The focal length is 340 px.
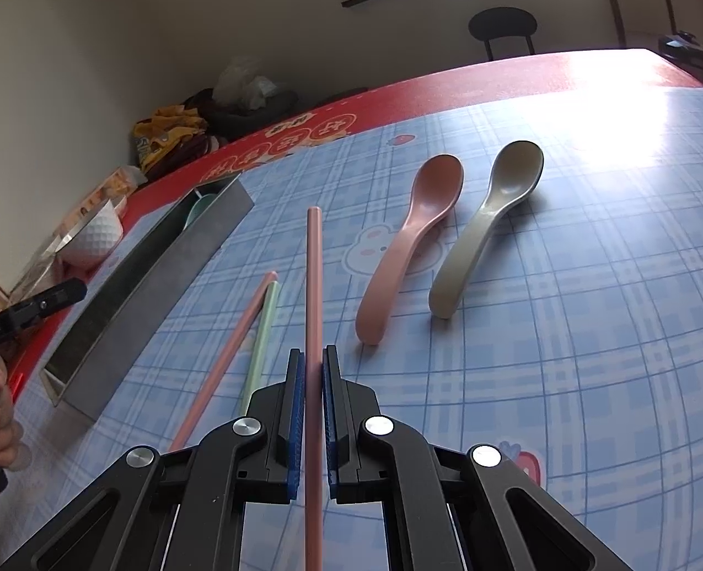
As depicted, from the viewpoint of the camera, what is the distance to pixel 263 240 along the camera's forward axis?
0.941ft

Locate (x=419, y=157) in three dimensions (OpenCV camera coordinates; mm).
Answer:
(63, -114, 287)

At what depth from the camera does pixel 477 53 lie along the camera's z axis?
3.118 ft

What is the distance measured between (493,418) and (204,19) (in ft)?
4.986

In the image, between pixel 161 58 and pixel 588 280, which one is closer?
pixel 588 280

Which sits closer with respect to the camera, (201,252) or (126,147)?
(201,252)

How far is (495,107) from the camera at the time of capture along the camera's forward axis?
0.311 m

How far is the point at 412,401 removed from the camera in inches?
5.55

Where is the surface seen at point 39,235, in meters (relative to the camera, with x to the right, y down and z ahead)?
(-0.835, -0.136, 0.625)

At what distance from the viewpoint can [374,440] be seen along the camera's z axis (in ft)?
0.242

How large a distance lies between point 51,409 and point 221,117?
1.011 m

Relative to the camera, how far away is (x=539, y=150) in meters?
0.196

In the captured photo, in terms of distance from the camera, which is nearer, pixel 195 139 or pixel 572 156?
pixel 572 156

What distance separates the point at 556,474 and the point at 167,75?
5.211ft

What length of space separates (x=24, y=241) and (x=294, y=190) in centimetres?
83.1

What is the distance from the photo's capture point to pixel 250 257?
0.277 meters

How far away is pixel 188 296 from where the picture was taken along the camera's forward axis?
27.3cm

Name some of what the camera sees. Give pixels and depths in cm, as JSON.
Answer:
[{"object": "checked mat", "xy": [594, 327], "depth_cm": 12.6}, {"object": "pink spoon", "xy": [406, 250], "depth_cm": 18.1}, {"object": "beige spoon", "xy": [483, 228], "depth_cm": 16.9}, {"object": "green chopstick", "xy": [260, 349], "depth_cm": 18.9}, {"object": "pink chopstick", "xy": [230, 355], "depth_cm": 19.7}]
